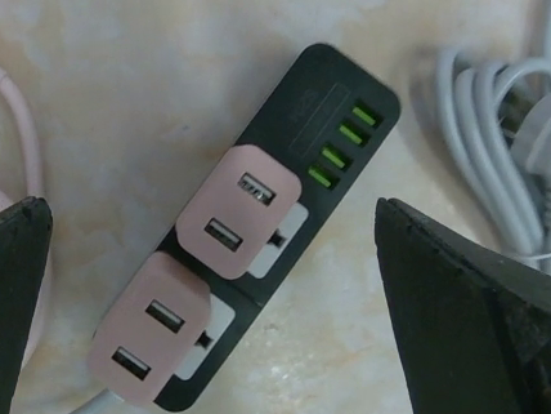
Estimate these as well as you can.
Which sideways error, left or right from the camera's view, does the gripper have when the black power strip is the reference?
Answer: left
To come at the black power strip from its side facing away from the gripper, should you approach it from its left or right, in the camera's view?
Answer: right
